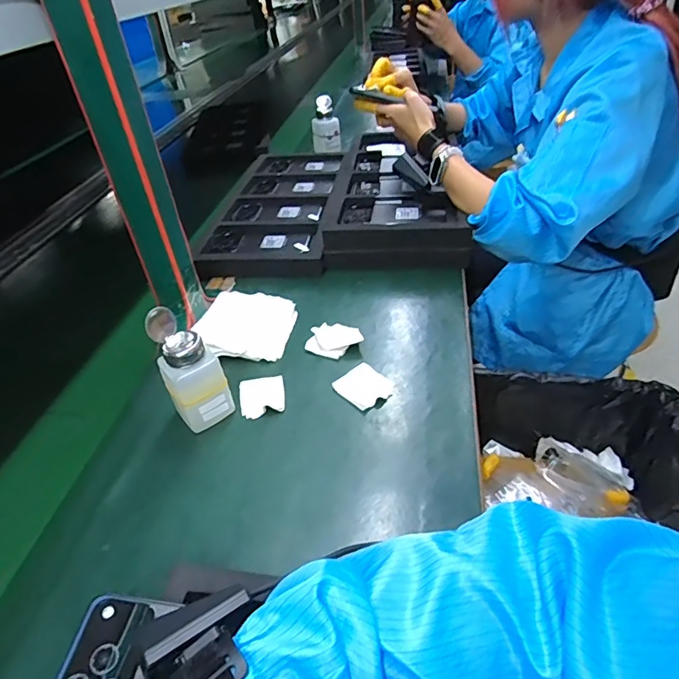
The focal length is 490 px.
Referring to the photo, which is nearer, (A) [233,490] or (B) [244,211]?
(A) [233,490]

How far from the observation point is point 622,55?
2.007ft

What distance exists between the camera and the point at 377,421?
51.0cm

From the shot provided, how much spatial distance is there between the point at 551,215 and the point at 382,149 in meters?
0.474

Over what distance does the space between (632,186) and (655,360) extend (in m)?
0.924

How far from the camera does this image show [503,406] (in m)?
0.789

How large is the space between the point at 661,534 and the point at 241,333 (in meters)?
0.462

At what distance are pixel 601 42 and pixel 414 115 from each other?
0.261m

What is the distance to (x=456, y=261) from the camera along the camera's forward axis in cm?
70.7

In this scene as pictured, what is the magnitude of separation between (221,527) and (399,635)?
0.694 feet

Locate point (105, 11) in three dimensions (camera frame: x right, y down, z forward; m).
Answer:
(-0.205, -0.288, 0.424)

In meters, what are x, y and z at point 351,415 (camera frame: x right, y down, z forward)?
(0.013, 0.081, 0.520)

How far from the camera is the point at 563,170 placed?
2.061 ft

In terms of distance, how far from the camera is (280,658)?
25.3 cm

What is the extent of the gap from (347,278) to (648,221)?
0.481m

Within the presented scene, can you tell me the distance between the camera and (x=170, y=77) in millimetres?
2055

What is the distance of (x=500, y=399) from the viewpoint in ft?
2.570

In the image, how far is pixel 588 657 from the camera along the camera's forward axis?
0.234 meters

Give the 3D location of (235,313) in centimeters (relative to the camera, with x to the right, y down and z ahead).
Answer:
(-13.4, -3.4, 62.7)

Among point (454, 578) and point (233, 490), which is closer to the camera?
point (454, 578)

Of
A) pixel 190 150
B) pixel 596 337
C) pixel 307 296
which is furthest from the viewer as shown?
pixel 190 150

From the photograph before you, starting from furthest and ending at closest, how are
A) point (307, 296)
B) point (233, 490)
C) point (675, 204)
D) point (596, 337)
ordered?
1. point (596, 337)
2. point (675, 204)
3. point (307, 296)
4. point (233, 490)

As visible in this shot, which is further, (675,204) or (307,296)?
(675,204)
